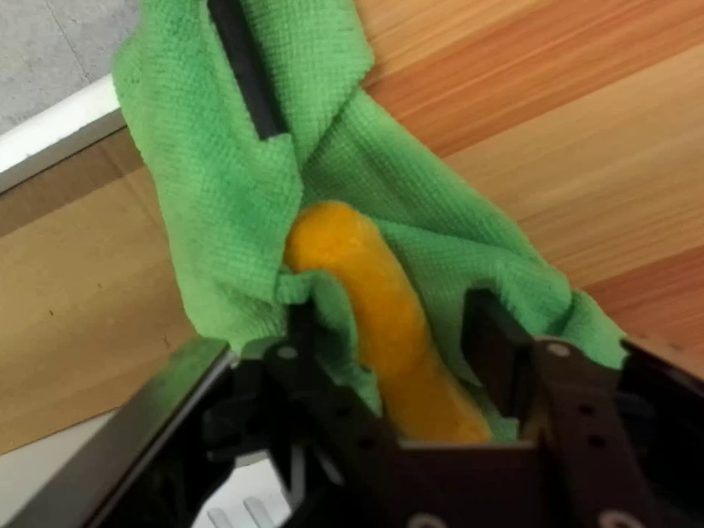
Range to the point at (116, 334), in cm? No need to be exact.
32 centimetres

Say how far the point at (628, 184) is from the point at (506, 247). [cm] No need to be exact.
5 centimetres

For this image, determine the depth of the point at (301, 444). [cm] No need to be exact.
10 centimetres

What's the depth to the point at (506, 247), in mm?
174 millimetres

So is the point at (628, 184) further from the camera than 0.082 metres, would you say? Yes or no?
yes

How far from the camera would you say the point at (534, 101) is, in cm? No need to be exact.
17 centimetres

